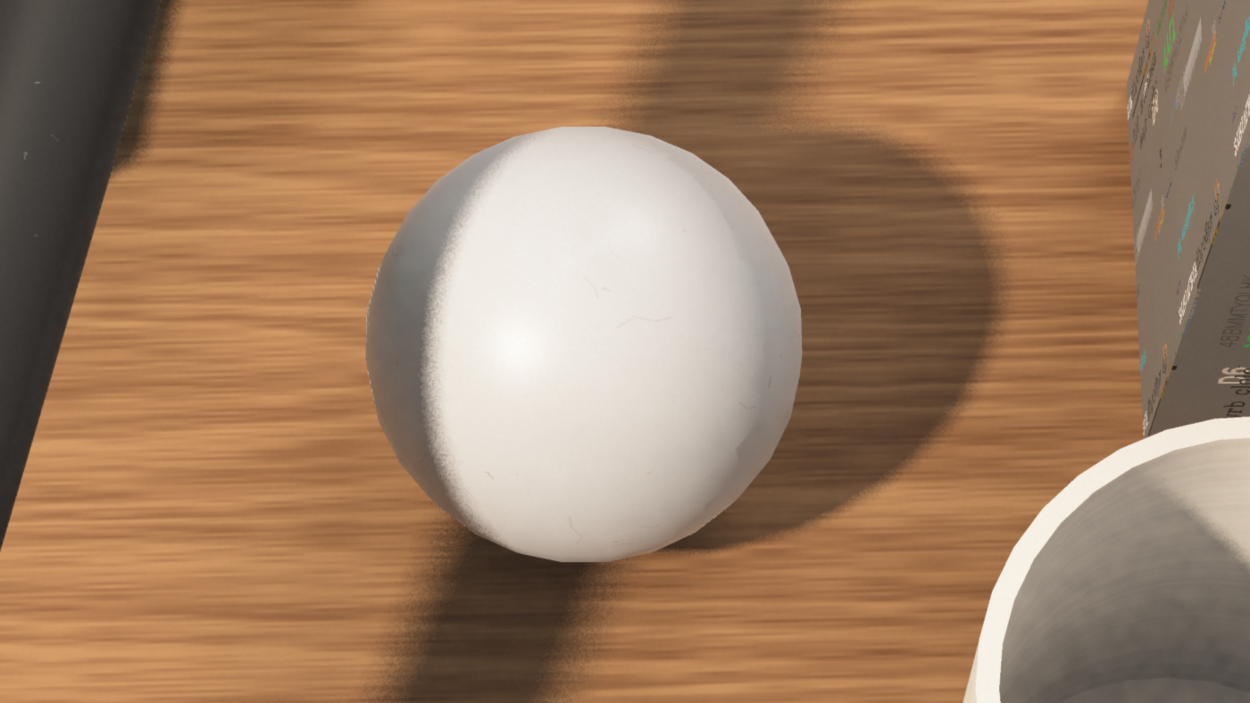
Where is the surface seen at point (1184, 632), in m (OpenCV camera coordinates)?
(0.084, 0.042, 0.584)

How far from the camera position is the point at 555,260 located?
56.3cm

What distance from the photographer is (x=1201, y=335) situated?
580mm

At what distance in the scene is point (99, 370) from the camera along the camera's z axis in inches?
24.72

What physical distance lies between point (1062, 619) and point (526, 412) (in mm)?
83

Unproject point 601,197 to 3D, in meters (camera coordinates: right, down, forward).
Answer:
(-0.003, -0.023, 0.568)

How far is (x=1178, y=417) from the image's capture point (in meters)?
0.609

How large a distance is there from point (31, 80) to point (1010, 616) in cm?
14.5

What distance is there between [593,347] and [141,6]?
0.297ft

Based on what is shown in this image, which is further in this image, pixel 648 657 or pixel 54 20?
pixel 648 657

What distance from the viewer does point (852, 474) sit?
2.037 ft

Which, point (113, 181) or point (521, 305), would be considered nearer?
point (521, 305)

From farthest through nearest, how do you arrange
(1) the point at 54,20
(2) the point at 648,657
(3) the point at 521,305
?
(2) the point at 648,657, (3) the point at 521,305, (1) the point at 54,20

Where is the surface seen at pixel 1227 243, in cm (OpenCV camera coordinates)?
(8.5, -1.5, 55.0)

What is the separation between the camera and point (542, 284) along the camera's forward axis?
56.2 cm

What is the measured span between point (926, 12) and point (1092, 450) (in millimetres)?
83

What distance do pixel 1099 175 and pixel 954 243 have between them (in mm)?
28

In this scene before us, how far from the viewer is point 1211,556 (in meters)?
0.554

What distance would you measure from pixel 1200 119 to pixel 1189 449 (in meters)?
0.069

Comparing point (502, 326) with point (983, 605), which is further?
point (983, 605)

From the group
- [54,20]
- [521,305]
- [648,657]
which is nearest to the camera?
[54,20]

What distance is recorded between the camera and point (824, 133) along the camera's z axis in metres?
0.645

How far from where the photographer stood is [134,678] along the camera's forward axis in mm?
607
